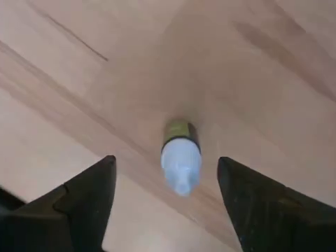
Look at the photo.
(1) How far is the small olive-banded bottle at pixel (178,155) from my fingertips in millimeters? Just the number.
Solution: 15
